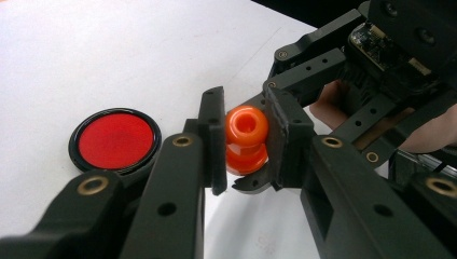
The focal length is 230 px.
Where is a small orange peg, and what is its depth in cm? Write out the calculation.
Position in the image: (246, 122)
Opposite edges: (246, 106), (246, 174)
Span in the image = 174 − 106 = 68 px
Actual span ≈ 3.1 cm
Depth = focal length × actual span ÷ span in the image = 230 × 3.1 ÷ 68 = 10.5 cm
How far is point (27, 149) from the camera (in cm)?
17.9
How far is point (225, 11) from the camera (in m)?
0.402
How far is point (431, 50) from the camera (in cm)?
10.0
